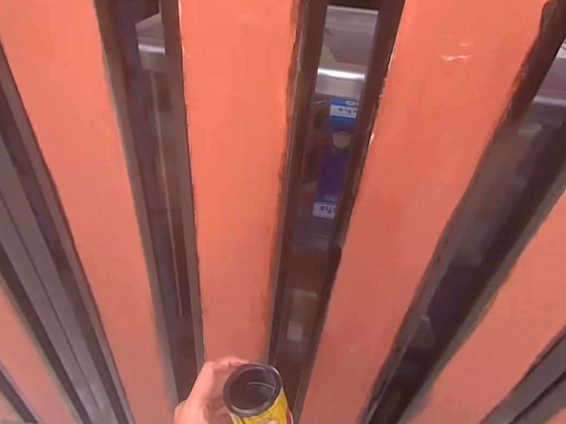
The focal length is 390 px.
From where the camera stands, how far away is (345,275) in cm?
44.6

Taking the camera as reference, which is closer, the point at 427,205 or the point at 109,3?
the point at 109,3

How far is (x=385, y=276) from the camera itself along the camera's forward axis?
0.441 meters

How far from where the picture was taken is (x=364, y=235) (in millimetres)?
407

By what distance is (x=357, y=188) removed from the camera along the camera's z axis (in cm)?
36.8

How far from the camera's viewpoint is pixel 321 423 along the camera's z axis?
680 millimetres

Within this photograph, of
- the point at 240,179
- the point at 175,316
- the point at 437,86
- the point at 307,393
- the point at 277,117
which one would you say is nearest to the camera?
the point at 437,86

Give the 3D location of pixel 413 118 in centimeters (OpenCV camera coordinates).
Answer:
(10.7, -7.7, 32.2)

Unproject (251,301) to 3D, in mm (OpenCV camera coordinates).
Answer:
(-41, 117, 499)

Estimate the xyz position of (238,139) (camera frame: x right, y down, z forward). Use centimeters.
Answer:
(-4.2, -6.8, 36.1)

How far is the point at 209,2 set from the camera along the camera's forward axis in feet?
0.954

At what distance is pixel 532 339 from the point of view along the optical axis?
19.09 inches

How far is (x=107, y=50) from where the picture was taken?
1.071 ft

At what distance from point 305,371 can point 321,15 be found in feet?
1.626

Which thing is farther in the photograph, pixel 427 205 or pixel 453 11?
pixel 427 205

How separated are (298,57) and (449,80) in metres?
0.117

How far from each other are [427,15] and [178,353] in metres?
0.561

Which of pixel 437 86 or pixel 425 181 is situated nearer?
pixel 437 86

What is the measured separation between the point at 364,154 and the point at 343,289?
0.601 ft

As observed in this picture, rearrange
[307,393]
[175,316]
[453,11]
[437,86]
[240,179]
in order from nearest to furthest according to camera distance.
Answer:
1. [453,11]
2. [437,86]
3. [240,179]
4. [175,316]
5. [307,393]

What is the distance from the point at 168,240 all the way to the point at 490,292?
370mm

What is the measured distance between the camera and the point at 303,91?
32.6 centimetres

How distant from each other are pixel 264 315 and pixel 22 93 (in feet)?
1.207
